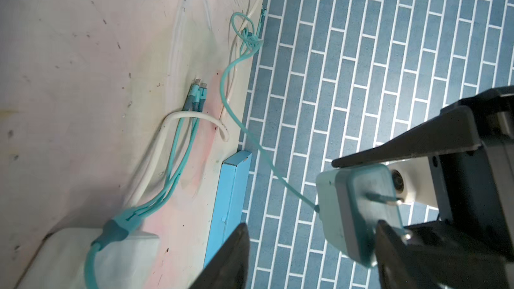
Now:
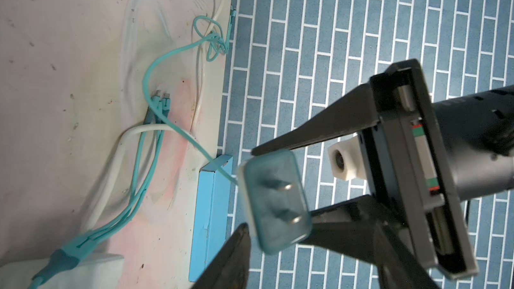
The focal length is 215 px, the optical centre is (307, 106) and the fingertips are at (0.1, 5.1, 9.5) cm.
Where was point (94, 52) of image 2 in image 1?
[151, 35]
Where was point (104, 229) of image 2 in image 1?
[144, 207]
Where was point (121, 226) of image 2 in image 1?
[158, 207]
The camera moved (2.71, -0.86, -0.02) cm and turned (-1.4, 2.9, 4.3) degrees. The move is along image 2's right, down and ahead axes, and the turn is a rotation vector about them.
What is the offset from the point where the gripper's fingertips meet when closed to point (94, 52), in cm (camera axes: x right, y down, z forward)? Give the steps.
In image 1: (151, 35)
Lens distortion: small
Without the rotation = (151, 35) rotated by (1.4, -2.9, -4.3) degrees = (127, 39)
Disparity in x = 127 − 94 = 33 px
Pixels from centre = 127 − 307 = -180 px
Depth = (focal length × move right − pixels from centre × move ahead) / disparity = (215 × 2.71 − (-180) × (-0.02)) / 33 = (582.65 − 3.6) / 33 = 579.05 / 33 = 17.5 cm
Right of the camera ≈ -17.4 cm
Down from the camera ≈ -4.2 cm
From the fingertips = (right, down, depth) − fingertips = (-17.4, -4.2, 17.5) − (0.1, 5.1, 9.5) = (-17.5, -9.3, 8.0) cm
Would the fingertips close on that exact spot? no
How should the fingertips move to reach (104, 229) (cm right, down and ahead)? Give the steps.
In image 1: (144, 207)
Lens distortion: small
Without the rotation = (144, 207) rotated by (1.4, -2.9, -4.3) degrees = (137, 217)
Disparity in x = 137 − 104 = 33 px
Pixels from centre = 137 − 307 = -170 px
Depth = (focal length × move right − pixels from centre × move ahead) / disparity = (215 × 2.71 − (-170) × (-0.02)) / 33 = (582.65 − 3.4) / 33 = 579.25 / 33 = 17.6 cm
Right of the camera ≈ -16.7 cm
Down from the camera ≈ 9.3 cm
From the fingertips = (right, down, depth) − fingertips = (-16.7, 9.3, 17.6) − (0.1, 5.1, 9.5) = (-16.8, 4.2, 8.1) cm
Would the fingertips close on that exact spot? no
